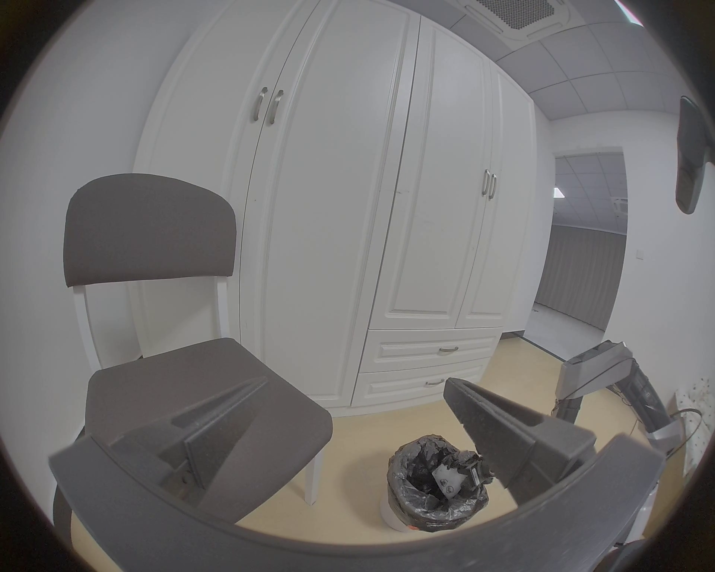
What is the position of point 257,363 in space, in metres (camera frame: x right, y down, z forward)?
(-0.216, 0.168, 0.378)

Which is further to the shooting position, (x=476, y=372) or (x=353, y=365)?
(x=476, y=372)

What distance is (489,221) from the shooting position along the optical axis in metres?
0.655

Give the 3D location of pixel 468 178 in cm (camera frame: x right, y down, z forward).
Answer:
(40.7, -39.4, 58.0)

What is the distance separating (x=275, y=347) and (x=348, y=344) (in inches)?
9.30

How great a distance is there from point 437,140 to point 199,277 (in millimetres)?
841

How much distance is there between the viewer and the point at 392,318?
645 millimetres

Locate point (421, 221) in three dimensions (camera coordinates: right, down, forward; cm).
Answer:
(20.8, -20.7, 57.7)

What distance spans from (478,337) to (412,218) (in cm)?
66.9

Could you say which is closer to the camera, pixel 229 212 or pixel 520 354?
pixel 229 212

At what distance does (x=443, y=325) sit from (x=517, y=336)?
2.164 m

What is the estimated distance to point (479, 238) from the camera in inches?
26.13

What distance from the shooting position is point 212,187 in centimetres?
39.4

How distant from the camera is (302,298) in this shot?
0.543m

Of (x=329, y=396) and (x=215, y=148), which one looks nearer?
(x=215, y=148)

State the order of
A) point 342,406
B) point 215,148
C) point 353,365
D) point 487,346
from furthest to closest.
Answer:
point 487,346 → point 342,406 → point 353,365 → point 215,148

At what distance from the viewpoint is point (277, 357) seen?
573 millimetres

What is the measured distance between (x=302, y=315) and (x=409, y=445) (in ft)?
1.568

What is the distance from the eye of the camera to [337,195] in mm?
490

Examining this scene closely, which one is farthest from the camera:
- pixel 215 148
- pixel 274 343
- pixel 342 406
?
pixel 342 406

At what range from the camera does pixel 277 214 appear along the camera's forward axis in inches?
18.24

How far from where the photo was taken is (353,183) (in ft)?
1.613

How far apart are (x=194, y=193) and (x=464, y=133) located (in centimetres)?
85.0
